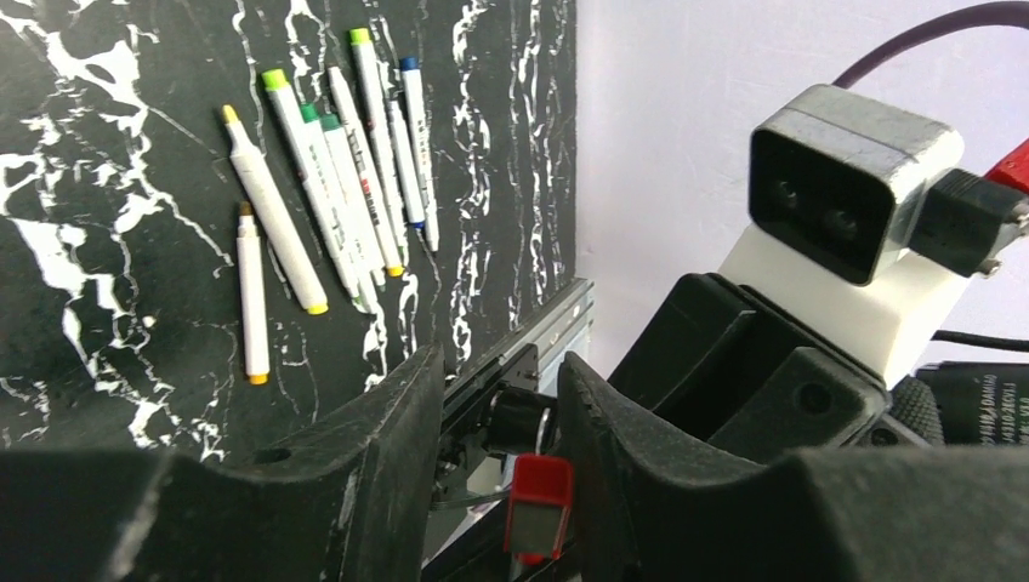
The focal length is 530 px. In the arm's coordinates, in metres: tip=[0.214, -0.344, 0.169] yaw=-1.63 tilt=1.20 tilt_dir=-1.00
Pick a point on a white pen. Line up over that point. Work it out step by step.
White pen: pixel (248, 158)
Going straight down, the gripper lands at: (159, 293)
Gap right in the picture ≈ 0.044 m
Gap up in the picture ≈ 0.054 m
Picture right, in the arm's axes = (cos(yaw), sin(yaw)) = (cos(-1.63), sin(-1.63)) = (-0.059, -0.998)
Picture up, in the arm's axes = (-sin(yaw), cos(yaw)) = (0.998, -0.059)
Move = gap right × picture right + gap up × picture up = 0.044 × (-0.059, -0.998) + 0.054 × (0.998, -0.059) = (0.051, -0.047) m
New position = tip + move = (0.214, -0.344) + (0.051, -0.047) = (0.265, -0.391) m
Distance to move = √(0.051² + (-0.047)²) = 0.069 m
Lined up to begin with (within 0.02 m)? 0.069 ≥ 0.02, so no
